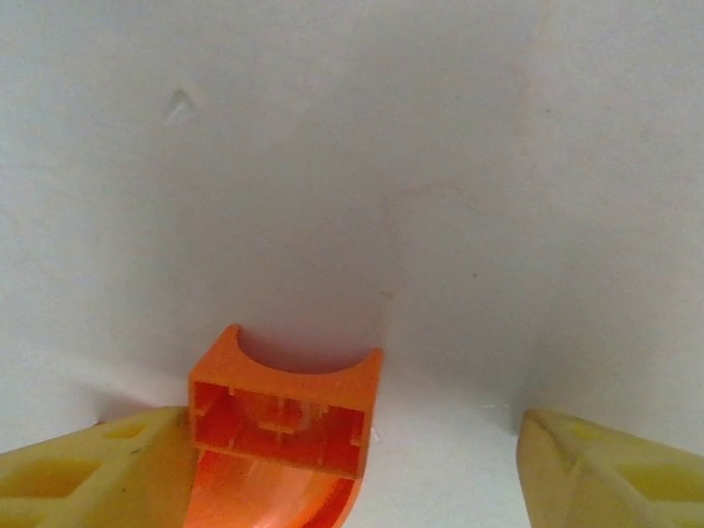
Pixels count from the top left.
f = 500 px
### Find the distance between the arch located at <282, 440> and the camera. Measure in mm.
88

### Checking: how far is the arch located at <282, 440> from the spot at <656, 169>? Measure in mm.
78

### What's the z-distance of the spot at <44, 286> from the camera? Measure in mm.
103

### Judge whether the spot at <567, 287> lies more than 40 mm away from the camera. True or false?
True

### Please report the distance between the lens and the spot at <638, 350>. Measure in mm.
89

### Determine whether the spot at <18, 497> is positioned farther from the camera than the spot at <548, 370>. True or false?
False

